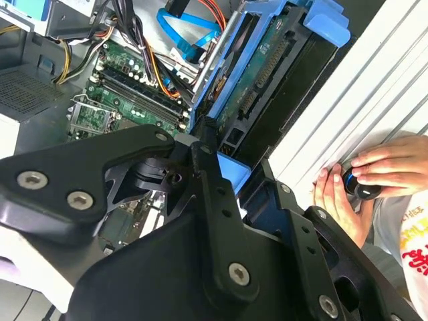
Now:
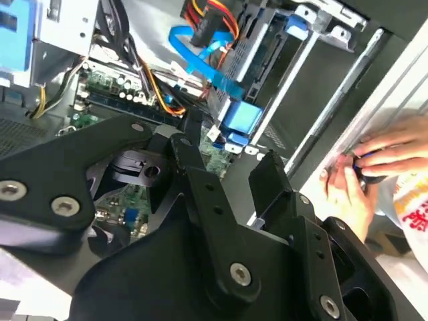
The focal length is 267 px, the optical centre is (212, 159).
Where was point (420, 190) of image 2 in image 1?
[425, 229]
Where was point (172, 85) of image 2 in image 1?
[171, 69]
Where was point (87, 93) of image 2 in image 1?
[101, 68]
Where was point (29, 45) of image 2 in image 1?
[48, 1]
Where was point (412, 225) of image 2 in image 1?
[411, 264]
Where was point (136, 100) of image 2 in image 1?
[142, 81]
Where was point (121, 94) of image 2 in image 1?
[130, 74]
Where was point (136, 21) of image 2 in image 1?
[152, 15]
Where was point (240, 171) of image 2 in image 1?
hidden
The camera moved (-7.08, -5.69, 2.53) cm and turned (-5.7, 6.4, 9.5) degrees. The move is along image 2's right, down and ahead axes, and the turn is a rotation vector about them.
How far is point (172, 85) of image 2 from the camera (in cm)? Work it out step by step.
In image 1: (171, 69)
Lens distortion: small
Corrected for the turn = (171, 69) rotated by (5.7, -6.4, -9.5) degrees = (120, 47)
Shift in x = 120 − 172 = -52 px
Pixels from centre = 120 − 212 = -92 px
Depth = (focal length × move right − pixels from centre × move ahead) ÷ shift = (267 × (-7.08) − (-92) × 2.53) ÷ (-52) = (-1890.36 − (-232.76)) ÷ (-52) = -1657.6 ÷ (-52) = 31.9 cm
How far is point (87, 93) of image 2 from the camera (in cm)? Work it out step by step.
In image 1: (101, 68)
Lens distortion: small
Corrected for the turn = (101, 68) rotated by (5.7, -6.4, -9.5) degrees = (42, 55)
Shift in x = 42 − 87 = -45 px
Pixels from centre = 42 − 212 = -170 px
Depth = (focal length × move right − pixels from centre × move ahead) ÷ shift = (267 × (-7.08) − (-170) × 2.53) ÷ (-45) = (-1890.36 − (-430.1)) ÷ (-45) = -1460.26 ÷ (-45) = 32.5 cm
